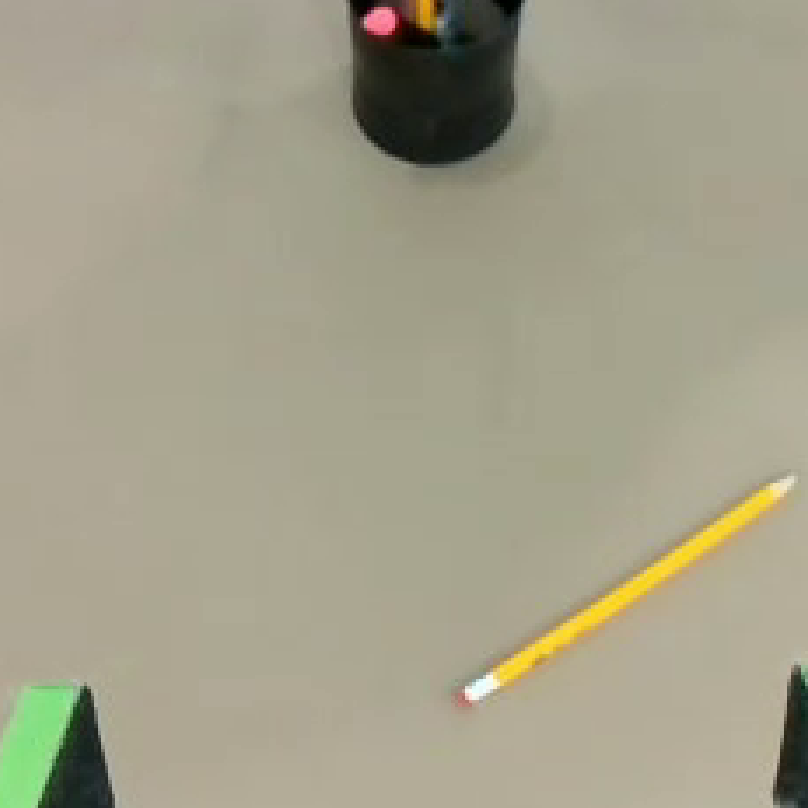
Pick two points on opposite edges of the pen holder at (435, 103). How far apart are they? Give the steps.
True size ≈ 7.0 cm
Edges: (356, 44), (516, 31)
Size in pixels = sqrt((516 - 356)^2 + (44 - 31)^2) = 161 px
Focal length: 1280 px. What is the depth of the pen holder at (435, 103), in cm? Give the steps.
Distance = focal length * true size / size in pixels = 1280 * 7.0 / 161 = 55.7 cm
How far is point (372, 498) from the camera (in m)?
0.559
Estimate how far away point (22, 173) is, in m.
0.622
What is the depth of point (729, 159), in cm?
62.4
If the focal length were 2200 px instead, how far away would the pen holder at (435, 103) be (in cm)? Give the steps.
Distance = focal length * true size / size in pixels = 2200 * 7.0 / 161 = 95.7 cm
